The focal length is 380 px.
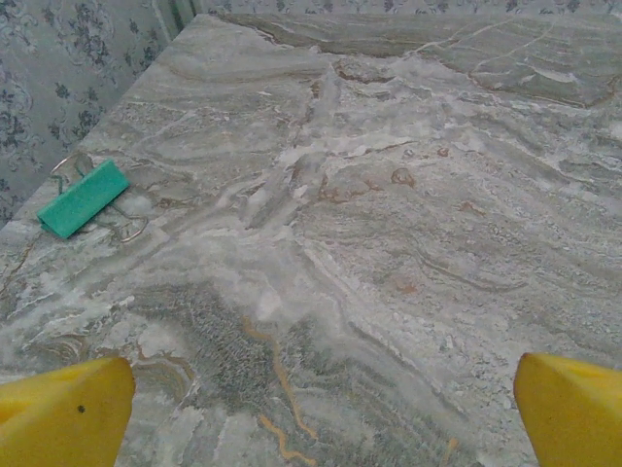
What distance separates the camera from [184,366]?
0.167 meters

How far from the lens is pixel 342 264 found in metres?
0.192

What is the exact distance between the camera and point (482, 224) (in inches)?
7.83

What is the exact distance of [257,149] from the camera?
0.836 ft

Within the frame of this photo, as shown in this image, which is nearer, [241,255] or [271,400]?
[271,400]

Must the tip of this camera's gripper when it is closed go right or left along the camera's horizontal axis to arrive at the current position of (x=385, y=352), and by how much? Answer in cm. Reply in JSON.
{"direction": "right", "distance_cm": 2.8}

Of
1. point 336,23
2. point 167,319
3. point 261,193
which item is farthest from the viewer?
point 336,23

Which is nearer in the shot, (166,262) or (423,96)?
(166,262)

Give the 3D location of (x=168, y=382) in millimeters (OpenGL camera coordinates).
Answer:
(-63, -64, -163)

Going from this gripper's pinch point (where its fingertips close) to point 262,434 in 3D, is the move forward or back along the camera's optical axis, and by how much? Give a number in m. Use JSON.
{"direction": "forward", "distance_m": 0.055}

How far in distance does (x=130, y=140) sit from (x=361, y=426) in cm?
24.5

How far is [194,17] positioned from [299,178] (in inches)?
12.22

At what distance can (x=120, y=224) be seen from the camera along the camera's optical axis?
8.82 inches

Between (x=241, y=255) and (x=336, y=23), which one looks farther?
(x=336, y=23)

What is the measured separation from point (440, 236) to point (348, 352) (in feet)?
0.255

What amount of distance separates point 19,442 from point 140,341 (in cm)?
12.1

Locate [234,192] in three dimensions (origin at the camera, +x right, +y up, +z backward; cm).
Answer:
(-4.9, 2.5, -23.1)

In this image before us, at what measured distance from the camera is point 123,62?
367 millimetres

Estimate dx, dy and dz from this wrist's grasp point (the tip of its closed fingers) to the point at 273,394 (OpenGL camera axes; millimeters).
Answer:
(-19, -31, -63)

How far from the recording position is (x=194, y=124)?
0.280 metres

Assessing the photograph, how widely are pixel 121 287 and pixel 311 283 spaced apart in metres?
0.099

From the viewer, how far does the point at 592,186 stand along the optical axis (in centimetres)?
20.8

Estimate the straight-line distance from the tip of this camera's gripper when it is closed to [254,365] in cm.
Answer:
8.0

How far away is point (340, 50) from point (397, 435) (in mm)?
299

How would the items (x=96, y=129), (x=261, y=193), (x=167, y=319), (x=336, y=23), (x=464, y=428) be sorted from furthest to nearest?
(x=336, y=23)
(x=96, y=129)
(x=261, y=193)
(x=167, y=319)
(x=464, y=428)

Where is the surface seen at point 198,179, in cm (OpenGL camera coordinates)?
(-7.4, 3.5, -24.1)

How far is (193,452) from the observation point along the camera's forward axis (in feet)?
0.478
